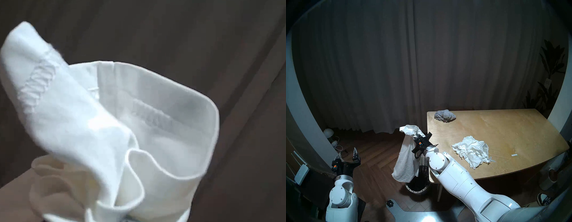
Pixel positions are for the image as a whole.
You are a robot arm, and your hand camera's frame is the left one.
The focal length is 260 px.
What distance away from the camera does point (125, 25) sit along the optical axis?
44.05 inches

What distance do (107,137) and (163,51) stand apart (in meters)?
1.00

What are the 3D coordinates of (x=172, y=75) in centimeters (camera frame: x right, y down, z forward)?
(11.6, -13.4, 101.6)

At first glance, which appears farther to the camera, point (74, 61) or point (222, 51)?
point (74, 61)

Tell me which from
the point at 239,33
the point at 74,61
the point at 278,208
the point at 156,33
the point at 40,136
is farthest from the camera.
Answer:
the point at 74,61

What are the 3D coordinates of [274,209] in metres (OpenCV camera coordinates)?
(0.437, 0.314, 0.837)

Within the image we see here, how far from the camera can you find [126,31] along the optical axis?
3.646ft

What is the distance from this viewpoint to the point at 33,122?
0.310 ft

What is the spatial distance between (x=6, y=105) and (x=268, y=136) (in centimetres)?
124.6

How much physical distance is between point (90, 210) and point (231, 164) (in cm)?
85.3

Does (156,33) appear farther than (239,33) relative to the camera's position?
Yes

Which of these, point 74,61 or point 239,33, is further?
point 74,61

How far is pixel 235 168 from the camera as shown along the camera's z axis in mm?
871

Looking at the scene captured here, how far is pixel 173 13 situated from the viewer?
1.07m

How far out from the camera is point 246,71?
3.009 feet

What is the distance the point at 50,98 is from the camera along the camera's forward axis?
9.9 centimetres

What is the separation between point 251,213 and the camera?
858mm

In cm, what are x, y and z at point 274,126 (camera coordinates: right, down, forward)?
(42.7, 4.7, 86.3)

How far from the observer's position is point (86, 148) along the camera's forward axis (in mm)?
97

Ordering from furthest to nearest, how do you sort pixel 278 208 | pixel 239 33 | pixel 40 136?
pixel 239 33 > pixel 278 208 > pixel 40 136

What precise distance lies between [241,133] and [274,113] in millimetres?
121

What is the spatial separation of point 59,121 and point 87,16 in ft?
4.05

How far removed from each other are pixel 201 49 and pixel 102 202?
976 mm
